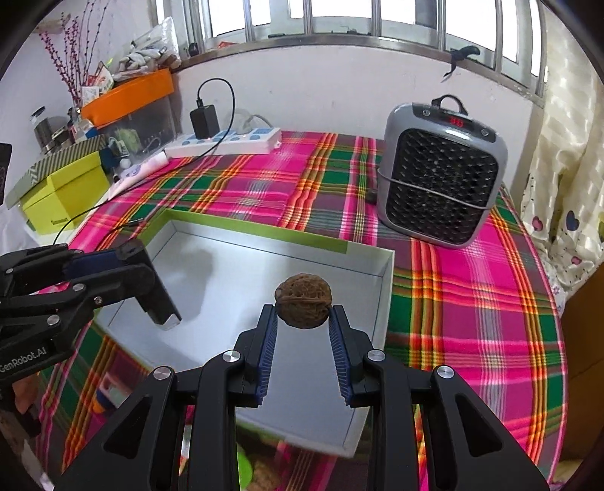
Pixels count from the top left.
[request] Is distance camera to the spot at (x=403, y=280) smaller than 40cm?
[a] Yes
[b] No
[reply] [a]
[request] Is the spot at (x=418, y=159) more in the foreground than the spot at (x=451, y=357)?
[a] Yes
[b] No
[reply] [b]
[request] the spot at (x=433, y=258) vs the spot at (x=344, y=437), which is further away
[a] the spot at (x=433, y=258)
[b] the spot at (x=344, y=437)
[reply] [a]
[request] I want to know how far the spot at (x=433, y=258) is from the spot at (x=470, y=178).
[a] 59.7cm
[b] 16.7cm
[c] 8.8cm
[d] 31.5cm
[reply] [c]
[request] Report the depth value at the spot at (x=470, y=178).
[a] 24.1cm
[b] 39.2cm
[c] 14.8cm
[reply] [c]
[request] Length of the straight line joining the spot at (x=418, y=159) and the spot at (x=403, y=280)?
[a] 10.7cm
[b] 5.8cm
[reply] [a]
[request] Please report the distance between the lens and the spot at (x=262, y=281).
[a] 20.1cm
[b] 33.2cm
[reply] [a]
